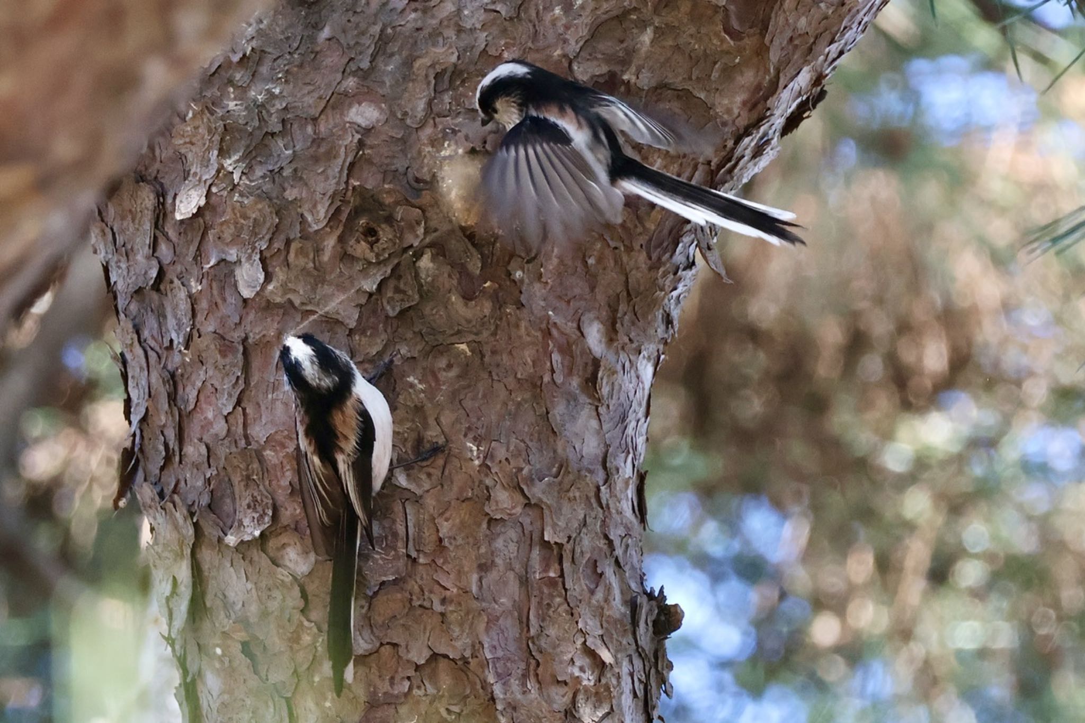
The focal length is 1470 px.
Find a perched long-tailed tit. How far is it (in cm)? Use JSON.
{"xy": [337, 468], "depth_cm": 56.0}
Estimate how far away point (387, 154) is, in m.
0.58
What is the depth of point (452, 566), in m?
0.56
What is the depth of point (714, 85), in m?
0.59
